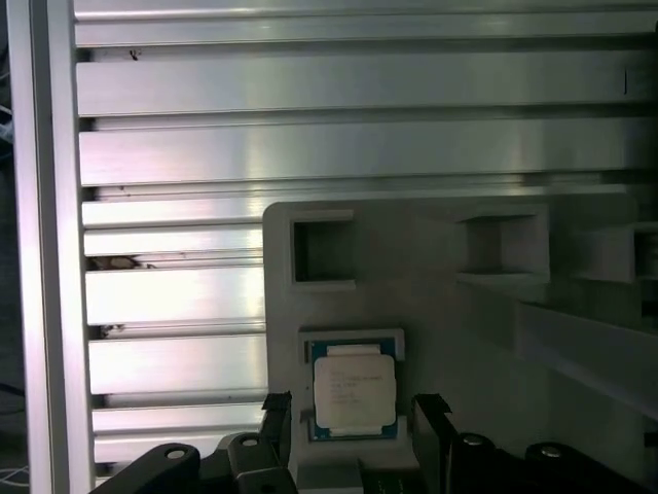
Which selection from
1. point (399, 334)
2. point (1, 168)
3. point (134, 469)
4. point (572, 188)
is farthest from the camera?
point (1, 168)

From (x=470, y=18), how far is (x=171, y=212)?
0.21 meters

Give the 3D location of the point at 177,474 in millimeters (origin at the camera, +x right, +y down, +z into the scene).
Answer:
(-35, 51, 92)

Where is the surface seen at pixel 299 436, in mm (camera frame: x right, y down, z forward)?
(-16, 102, 223)

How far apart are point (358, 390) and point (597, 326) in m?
0.12

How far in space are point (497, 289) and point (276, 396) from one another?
0.15m

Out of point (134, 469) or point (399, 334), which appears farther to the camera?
point (399, 334)

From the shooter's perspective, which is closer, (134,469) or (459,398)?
(134,469)

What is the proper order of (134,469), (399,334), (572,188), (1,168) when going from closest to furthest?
(134,469)
(399,334)
(572,188)
(1,168)

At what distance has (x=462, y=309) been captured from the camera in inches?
9.10

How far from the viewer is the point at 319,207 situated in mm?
229

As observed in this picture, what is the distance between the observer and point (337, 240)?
229 millimetres

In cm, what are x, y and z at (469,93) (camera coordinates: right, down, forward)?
(8.2, -9.3, 23.6)

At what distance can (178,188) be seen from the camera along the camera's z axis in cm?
23.4

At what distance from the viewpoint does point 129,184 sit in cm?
23.2

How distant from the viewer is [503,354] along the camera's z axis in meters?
0.23

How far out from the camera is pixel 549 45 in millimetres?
238

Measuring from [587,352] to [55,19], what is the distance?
0.32 metres

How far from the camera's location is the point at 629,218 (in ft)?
0.77

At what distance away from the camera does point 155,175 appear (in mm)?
232

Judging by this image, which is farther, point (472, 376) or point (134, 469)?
point (472, 376)

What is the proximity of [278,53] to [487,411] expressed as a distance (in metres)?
0.24

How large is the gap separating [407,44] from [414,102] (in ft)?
0.11
